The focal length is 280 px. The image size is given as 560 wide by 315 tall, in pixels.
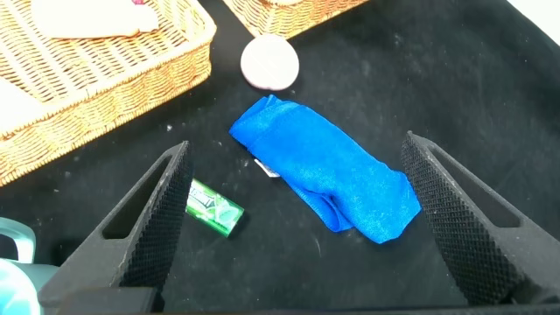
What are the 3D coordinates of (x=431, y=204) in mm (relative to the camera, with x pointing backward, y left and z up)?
(-101, -57, -17)

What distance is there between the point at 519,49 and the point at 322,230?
53.0 centimetres

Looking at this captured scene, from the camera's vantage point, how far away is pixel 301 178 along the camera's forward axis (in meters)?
0.278

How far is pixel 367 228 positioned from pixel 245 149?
15.1cm

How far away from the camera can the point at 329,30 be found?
0.425m

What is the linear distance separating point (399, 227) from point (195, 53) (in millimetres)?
264

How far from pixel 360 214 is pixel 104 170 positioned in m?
0.251

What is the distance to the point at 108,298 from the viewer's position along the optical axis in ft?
0.191

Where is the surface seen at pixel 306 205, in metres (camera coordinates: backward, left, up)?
(-0.307, -0.035, -0.053)

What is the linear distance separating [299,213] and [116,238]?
23.9 cm

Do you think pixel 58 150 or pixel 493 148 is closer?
pixel 58 150

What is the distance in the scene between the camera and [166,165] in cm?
10.0

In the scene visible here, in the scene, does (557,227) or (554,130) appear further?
(554,130)

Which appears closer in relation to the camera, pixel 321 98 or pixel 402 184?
pixel 402 184

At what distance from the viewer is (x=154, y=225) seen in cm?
8.1

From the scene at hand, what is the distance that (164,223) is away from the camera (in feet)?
0.291

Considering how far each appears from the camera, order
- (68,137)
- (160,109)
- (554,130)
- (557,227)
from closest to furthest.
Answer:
(68,137)
(160,109)
(557,227)
(554,130)

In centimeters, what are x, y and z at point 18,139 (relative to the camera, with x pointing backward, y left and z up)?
(-22.3, 20.4, 1.3)

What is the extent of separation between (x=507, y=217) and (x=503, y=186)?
38.5 cm

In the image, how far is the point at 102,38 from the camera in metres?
0.322

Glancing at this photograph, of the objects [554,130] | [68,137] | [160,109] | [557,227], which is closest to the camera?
[68,137]

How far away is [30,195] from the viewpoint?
251 millimetres

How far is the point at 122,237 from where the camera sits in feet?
0.252
